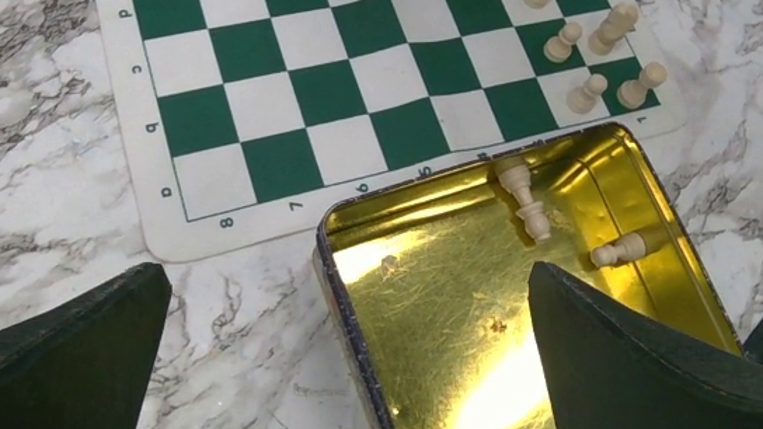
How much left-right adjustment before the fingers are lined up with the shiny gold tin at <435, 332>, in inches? Right: 1.5 in
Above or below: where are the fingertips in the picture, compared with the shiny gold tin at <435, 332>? Above
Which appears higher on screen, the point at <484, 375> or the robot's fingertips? The robot's fingertips
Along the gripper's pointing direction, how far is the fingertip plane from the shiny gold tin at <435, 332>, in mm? About 66 mm
